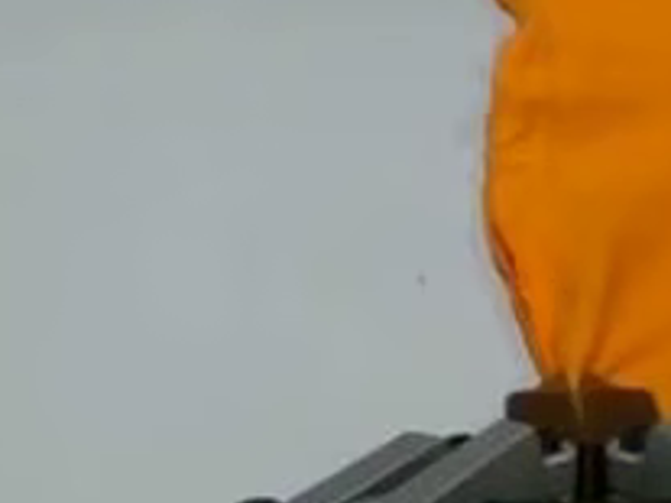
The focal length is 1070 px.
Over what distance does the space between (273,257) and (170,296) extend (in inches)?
1.11

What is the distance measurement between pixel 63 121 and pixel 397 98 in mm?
101

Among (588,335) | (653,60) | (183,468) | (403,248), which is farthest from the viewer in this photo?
(653,60)

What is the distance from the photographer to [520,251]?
266 millimetres

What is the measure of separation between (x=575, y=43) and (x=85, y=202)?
0.620ft

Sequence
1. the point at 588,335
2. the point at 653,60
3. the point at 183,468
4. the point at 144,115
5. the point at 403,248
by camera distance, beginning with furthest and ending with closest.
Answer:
the point at 653,60 > the point at 144,115 > the point at 403,248 > the point at 588,335 > the point at 183,468

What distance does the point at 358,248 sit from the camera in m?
0.275

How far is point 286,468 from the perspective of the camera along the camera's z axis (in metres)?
0.213

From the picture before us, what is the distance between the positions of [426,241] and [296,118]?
0.077 m

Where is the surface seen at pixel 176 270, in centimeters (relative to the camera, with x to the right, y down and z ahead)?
(-3.6, 0.4, 26.6)

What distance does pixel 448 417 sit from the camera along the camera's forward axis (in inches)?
8.82

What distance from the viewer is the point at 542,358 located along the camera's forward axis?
0.234 metres

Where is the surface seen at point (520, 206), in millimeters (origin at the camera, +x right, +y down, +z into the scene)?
(50, -12, 284)

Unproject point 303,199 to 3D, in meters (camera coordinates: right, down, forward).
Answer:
(-0.007, -0.014, 0.294)

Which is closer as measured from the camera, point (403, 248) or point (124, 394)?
point (124, 394)

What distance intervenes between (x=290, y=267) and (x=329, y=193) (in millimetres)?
37

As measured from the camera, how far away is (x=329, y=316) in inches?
9.91

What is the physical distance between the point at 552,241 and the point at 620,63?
128mm

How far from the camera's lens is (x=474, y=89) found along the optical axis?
35.6cm

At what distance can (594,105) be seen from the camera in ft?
1.116

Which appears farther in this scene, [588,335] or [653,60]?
[653,60]

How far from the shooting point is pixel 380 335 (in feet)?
0.808
